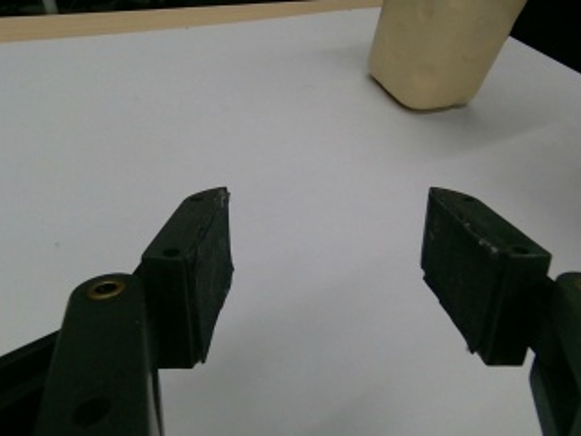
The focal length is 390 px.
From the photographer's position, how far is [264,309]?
186 millimetres

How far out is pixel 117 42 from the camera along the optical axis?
34.5 cm

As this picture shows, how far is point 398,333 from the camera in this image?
187mm

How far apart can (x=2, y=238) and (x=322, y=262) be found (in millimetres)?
158

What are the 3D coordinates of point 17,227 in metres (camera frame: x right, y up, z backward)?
(-0.137, -0.005, -0.199)

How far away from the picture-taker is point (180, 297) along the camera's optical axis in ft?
0.25

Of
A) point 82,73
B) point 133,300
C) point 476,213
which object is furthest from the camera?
point 82,73

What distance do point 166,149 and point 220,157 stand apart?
0.04m

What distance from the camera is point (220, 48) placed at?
0.36 m

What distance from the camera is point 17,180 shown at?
0.22 metres

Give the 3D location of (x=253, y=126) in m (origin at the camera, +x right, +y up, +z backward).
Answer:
(-0.027, 0.067, -0.286)

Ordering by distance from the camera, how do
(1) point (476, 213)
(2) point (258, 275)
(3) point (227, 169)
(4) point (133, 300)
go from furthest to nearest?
(3) point (227, 169) → (2) point (258, 275) → (1) point (476, 213) → (4) point (133, 300)

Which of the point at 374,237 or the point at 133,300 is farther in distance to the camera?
the point at 374,237

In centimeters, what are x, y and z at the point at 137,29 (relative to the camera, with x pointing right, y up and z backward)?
(-15.8, 19.3, -40.6)

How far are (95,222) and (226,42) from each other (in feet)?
0.79

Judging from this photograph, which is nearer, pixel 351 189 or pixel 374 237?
pixel 374 237

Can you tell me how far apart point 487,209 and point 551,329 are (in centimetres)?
3.3

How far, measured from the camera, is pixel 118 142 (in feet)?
0.83

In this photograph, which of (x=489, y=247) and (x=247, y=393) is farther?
(x=247, y=393)

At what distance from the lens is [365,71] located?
1.211 feet

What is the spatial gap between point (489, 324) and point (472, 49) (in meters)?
0.28

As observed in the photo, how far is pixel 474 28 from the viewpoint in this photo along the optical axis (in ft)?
0.90

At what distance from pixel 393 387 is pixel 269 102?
0.23 metres
